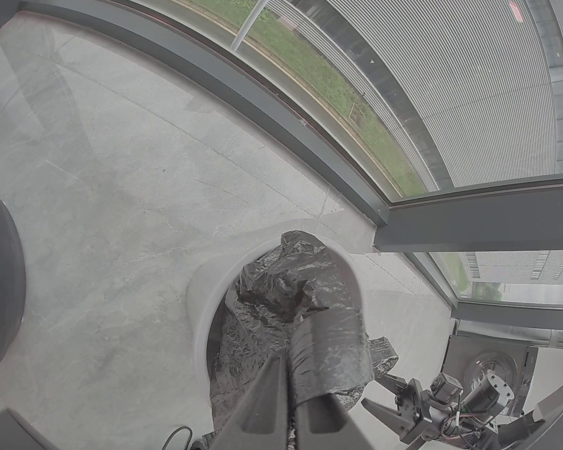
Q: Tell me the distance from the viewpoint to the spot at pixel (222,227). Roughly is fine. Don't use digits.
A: thirty-nine centimetres
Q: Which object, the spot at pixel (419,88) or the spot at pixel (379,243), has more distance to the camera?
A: the spot at pixel (379,243)
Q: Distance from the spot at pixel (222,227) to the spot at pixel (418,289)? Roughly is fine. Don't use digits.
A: one hundred two centimetres
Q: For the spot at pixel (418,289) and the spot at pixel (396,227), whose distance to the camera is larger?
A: the spot at pixel (418,289)
